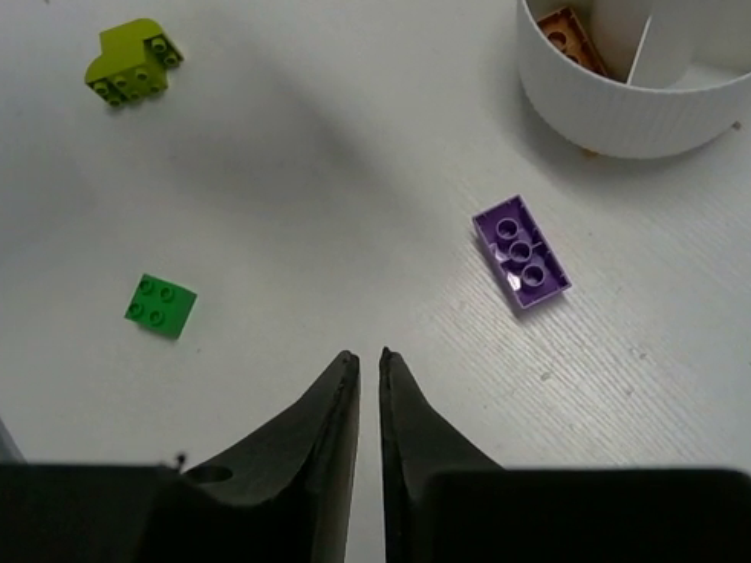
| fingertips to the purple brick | 0.220 m. |
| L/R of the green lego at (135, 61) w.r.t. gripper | Left. |
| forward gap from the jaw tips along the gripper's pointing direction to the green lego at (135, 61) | 0.311 m. |
